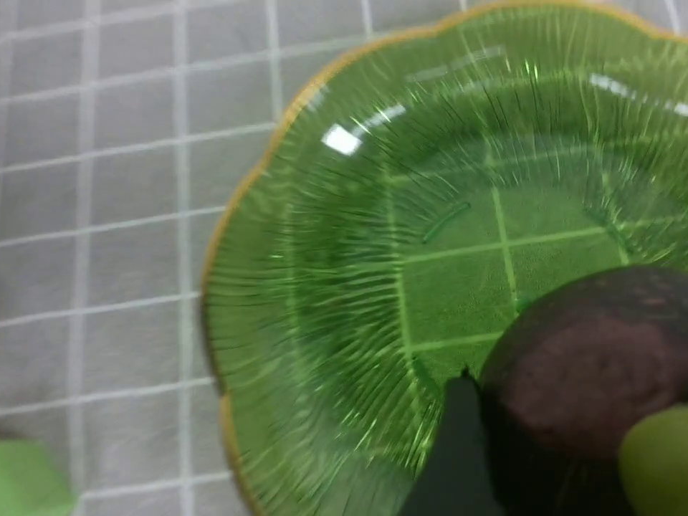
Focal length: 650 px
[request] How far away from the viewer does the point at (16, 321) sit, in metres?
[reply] 0.315
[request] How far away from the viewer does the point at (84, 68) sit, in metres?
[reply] 0.353
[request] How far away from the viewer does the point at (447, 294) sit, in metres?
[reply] 0.277
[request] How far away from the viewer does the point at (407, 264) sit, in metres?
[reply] 0.284
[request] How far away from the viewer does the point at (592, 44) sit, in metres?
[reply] 0.259
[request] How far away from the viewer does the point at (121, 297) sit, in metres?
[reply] 0.309
